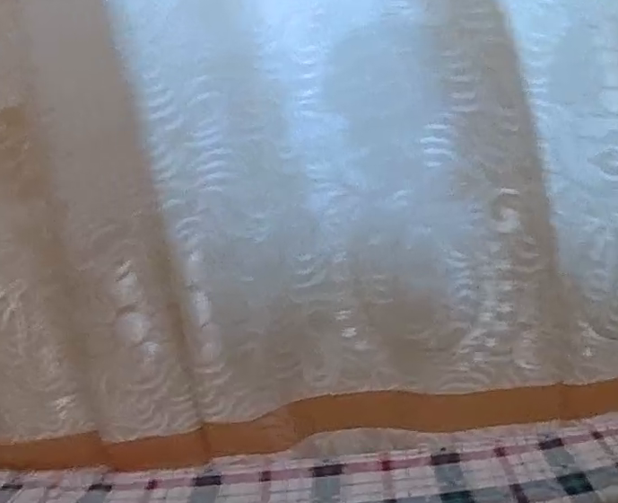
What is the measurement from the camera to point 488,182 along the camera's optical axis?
35.6 cm

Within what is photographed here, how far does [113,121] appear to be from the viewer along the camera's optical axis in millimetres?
339

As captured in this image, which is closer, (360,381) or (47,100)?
(47,100)

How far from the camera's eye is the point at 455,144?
1.165 ft

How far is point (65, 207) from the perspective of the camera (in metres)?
0.347

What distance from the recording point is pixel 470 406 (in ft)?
1.270

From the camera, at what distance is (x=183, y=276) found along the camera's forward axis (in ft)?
1.184

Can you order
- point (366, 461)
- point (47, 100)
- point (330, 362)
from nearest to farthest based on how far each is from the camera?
point (47, 100) < point (366, 461) < point (330, 362)

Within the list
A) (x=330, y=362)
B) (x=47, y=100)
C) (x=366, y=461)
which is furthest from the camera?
(x=330, y=362)

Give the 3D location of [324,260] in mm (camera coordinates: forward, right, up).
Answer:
(396, 11, -6)

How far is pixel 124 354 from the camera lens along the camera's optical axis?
36.9 cm

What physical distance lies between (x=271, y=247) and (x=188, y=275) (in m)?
0.060

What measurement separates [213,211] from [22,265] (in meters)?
0.152

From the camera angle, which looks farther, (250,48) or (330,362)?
(330,362)

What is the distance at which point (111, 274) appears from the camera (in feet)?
1.174

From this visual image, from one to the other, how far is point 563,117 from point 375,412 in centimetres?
26.3

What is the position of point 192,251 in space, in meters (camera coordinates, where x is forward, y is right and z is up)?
(0.357, -0.076, 0.001)

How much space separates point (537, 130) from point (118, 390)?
0.357 metres

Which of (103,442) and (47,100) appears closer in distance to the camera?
(47,100)

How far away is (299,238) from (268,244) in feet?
0.082

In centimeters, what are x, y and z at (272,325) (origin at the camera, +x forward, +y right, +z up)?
(38.6, -2.6, -5.2)

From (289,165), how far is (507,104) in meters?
0.158

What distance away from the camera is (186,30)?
1.109 ft
